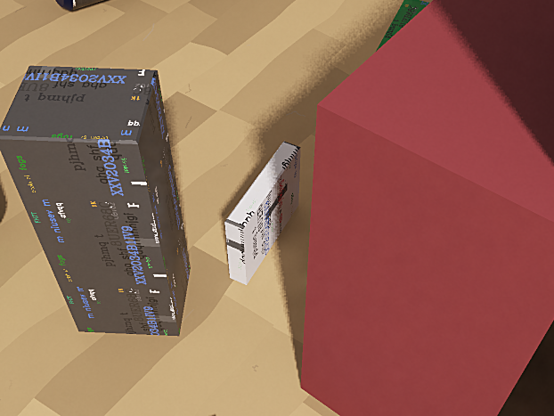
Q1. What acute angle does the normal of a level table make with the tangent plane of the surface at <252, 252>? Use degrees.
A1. 0 deg.

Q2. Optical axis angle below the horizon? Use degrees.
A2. 50 deg.

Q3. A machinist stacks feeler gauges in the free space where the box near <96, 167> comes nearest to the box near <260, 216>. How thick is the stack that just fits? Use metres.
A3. 0.020 meters.

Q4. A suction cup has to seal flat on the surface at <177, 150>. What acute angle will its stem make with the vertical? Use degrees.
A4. 0 deg.

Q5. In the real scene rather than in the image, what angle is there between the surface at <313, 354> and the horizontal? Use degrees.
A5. 90 deg.

